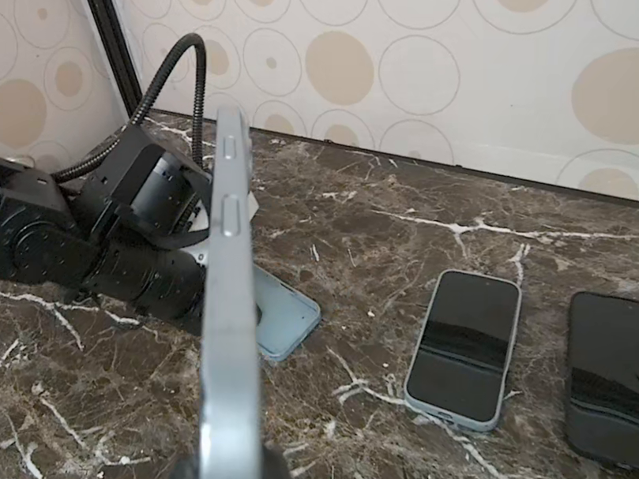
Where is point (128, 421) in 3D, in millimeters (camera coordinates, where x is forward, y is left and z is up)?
(493, 182, -159)

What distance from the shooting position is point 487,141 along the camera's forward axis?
70.8 cm

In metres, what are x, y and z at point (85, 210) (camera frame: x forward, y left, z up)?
(0.375, 0.177, 0.020)

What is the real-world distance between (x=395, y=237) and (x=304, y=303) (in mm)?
133

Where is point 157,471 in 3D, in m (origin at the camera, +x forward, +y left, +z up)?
(0.460, 0.143, -0.185)

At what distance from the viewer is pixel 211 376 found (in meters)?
0.084

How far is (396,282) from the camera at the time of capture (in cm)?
58.3

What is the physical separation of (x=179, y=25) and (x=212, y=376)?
0.841 m

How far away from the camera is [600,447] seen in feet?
1.457

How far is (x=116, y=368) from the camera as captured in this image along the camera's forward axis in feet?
1.754

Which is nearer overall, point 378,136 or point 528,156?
point 528,156

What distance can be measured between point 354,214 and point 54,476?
413 mm

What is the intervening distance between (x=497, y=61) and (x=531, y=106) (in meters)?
0.065

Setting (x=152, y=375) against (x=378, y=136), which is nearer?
(x=152, y=375)

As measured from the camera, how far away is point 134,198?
37.3 cm

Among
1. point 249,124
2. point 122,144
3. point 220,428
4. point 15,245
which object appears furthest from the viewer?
point 249,124

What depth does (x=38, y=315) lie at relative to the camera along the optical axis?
0.599 meters

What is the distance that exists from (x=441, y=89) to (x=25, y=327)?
0.576m

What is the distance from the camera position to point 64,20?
811mm

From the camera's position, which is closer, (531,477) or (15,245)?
(15,245)

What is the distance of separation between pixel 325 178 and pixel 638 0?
0.369 m

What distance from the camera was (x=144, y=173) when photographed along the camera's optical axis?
36.9 cm

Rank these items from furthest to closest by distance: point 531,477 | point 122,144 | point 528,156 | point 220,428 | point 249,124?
1. point 249,124
2. point 528,156
3. point 531,477
4. point 122,144
5. point 220,428
